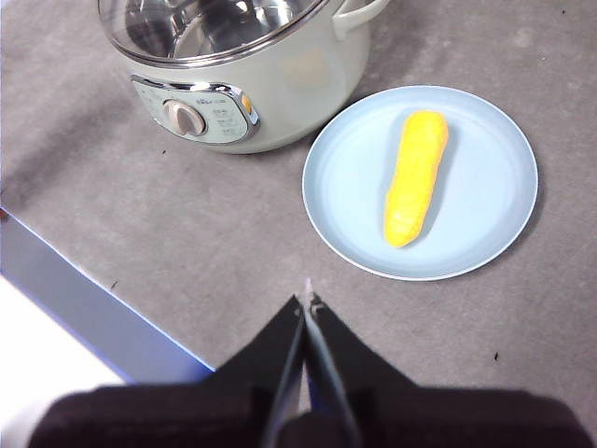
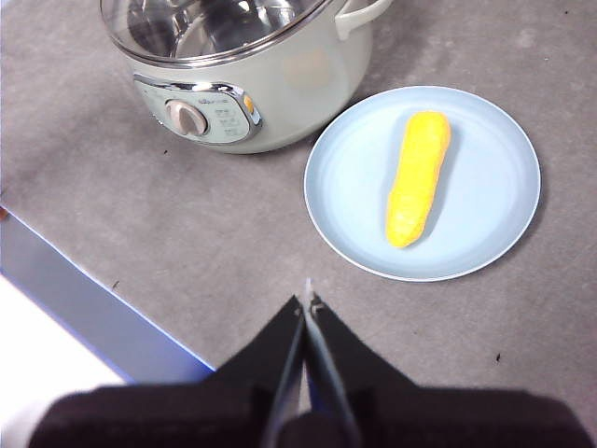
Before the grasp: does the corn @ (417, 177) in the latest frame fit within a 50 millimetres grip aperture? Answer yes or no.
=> yes
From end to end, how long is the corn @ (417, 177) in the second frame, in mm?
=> 128 millimetres
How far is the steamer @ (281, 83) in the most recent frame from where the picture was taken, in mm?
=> 351 millimetres
